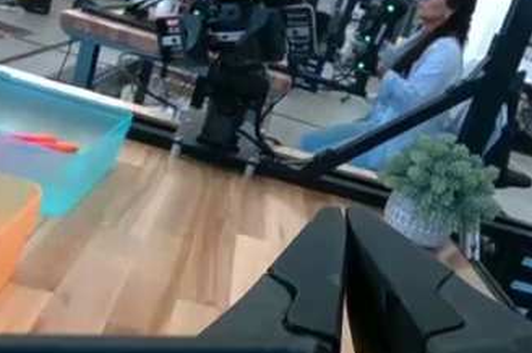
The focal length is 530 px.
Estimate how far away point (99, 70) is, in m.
1.96
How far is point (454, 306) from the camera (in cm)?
6.6
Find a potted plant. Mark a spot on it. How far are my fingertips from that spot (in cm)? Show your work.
Where the fingertips would meet: at (352, 234), depth ≈ 11.0 cm
Potted plant: at (438, 178), depth ≈ 65.5 cm
Forward = object depth - fingertip depth = 65.5 - 11.0 = 54.5 cm
Right of the fingertips ≈ 15.8 cm
Down from the fingertips ≈ 2.6 cm
Distance = √(forward² + right² + down²) = √(54.5² + 15.8² + 2.6²) = 56.8 cm
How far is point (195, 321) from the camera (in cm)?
41.2
